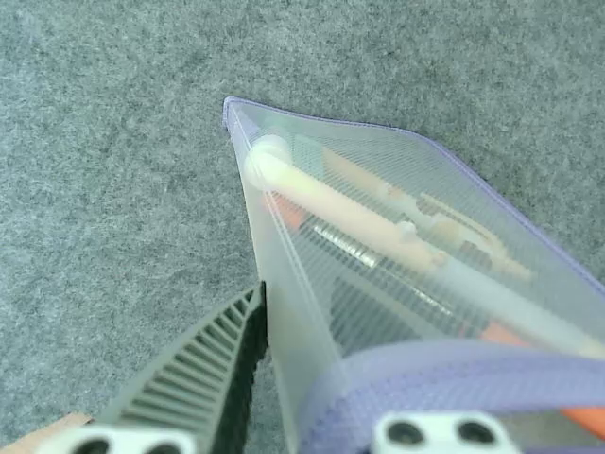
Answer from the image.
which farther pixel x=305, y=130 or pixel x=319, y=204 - Pixel x=305, y=130.
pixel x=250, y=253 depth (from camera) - 26.2 centimetres.
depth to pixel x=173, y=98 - 24.2 centimetres.
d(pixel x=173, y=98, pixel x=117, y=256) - 9.5 centimetres.
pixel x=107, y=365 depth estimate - 24.9 centimetres.
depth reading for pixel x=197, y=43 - 24.2 centimetres.
